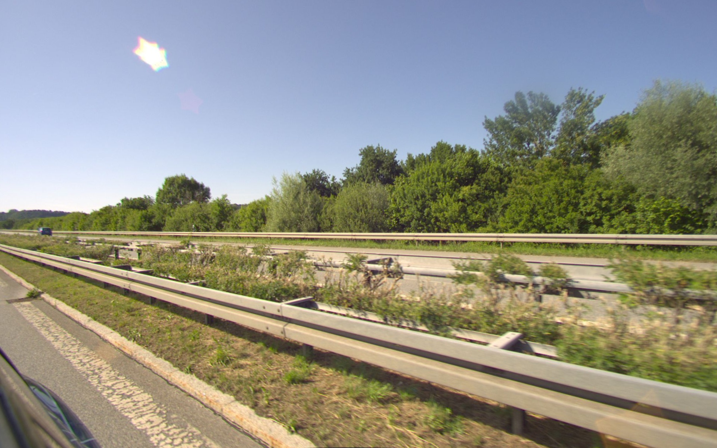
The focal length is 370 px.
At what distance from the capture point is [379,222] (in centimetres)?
2318

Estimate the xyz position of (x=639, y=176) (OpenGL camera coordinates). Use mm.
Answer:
(10885, 1709, -14179)

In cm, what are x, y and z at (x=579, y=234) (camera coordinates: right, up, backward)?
(801, -39, -1318)

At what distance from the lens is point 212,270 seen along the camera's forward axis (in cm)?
994

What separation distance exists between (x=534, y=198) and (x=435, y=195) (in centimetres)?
528

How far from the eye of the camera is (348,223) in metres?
25.0

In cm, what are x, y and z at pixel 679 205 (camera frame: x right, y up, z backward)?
(1176, 61, -1339)

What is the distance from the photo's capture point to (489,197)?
19968 millimetres

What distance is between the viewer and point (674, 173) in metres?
13.4

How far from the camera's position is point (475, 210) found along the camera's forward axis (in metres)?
19.9

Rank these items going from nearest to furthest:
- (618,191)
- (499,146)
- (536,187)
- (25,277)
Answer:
(25,277), (618,191), (536,187), (499,146)

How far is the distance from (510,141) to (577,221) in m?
17.4

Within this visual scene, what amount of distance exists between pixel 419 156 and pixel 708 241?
4063cm

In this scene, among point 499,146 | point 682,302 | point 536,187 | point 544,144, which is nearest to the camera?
point 682,302

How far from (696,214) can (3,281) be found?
76.1ft

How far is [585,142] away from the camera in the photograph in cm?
2636

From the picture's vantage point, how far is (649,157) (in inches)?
586

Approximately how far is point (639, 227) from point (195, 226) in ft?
128

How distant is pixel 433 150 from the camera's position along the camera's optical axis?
168 feet

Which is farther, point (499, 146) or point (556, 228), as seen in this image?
point (499, 146)

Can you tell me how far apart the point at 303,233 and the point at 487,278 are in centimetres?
2376

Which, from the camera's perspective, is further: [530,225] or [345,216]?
[345,216]
